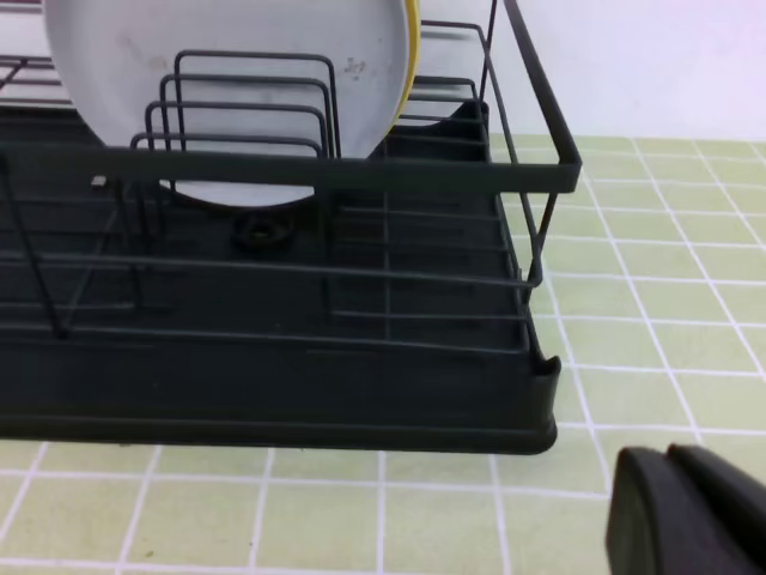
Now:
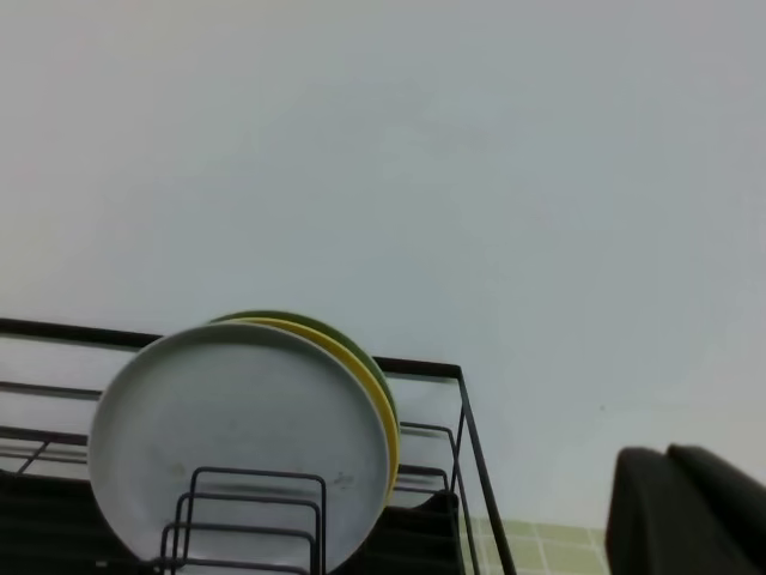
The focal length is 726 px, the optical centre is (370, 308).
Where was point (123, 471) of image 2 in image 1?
[95, 64]
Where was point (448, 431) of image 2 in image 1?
[477, 28]
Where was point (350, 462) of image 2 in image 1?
[361, 42]
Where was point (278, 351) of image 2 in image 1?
out of view
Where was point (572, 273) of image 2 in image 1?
out of view
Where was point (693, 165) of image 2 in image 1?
out of view
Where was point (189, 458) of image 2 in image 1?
[168, 46]
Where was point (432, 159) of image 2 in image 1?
out of view
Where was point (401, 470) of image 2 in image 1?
[422, 79]
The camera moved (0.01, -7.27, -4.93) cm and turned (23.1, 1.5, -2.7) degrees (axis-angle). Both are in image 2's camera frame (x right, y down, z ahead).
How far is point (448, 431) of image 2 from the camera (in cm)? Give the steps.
Same point in image 1: (477, 28)
Lens distortion: small
Corrected for the turn = (477, 28) rotated by (-23.1, -1.5, 2.7) degrees = (457, 338)
Parallax in y = 338 - 431 = -93 px
Pixels from centre = 338 - 308 = 30 px
Depth = (focal length × move down - pixels from centre × move ahead) / parallax = (726 × (-7.27) - 30 × (-4.93)) / (-93) = (-5278.02 - (-147.9)) / (-93) = -5130.12 / (-93) = 55.2 cm
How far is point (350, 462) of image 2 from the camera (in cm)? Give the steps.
Same point in image 1: (361, 42)
Lens distortion: small
Corrected for the turn = (361, 42) rotated by (-23.1, -1.5, 2.7) degrees = (348, 345)
Parallax in y = 345 - 462 = -117 px
Pixels from centre = 345 - 308 = 37 px
Depth = (focal length × move down - pixels from centre × move ahead) / parallax = (726 × (-7.27) - 37 × (-4.93)) / (-117) = (-5278.02 - (-182.41)) / (-117) = -5095.61 / (-117) = 43.6 cm
